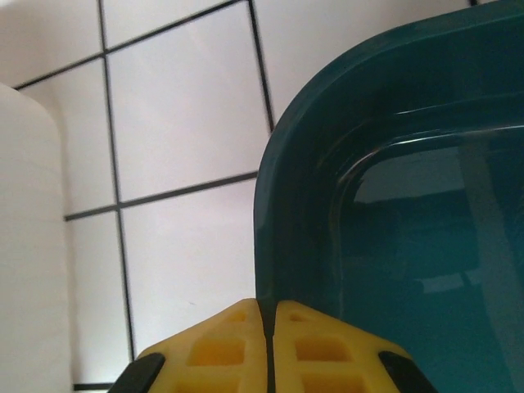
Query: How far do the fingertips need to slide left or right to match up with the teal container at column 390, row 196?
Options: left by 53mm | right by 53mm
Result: right by 53mm
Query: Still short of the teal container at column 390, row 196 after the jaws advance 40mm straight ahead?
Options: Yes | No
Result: Yes
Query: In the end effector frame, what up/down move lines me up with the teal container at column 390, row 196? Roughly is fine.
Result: Up by 12mm
